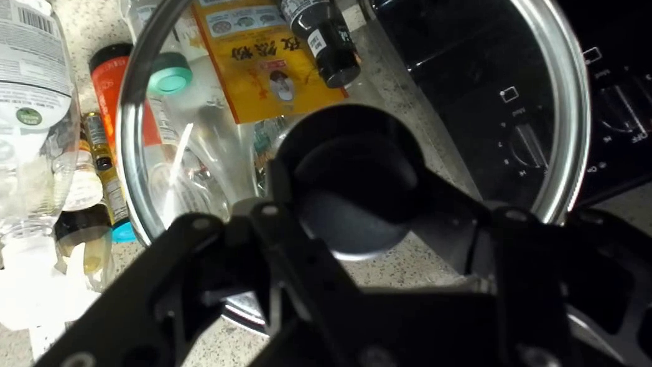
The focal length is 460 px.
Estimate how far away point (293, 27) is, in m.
0.444
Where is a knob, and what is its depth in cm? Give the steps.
Location: (628, 101)
Edge pixels: (628, 79), (628, 132)
Size in the image = 132 - 79 = 53 px
Real size ≈ 4.7 cm
Distance = focal length * real size / size in the image = 460 * 4.7 / 53 = 40.8 cm
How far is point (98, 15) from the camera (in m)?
0.464
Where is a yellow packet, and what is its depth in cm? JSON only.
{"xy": [271, 81], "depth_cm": 44.0}
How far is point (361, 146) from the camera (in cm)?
14.8
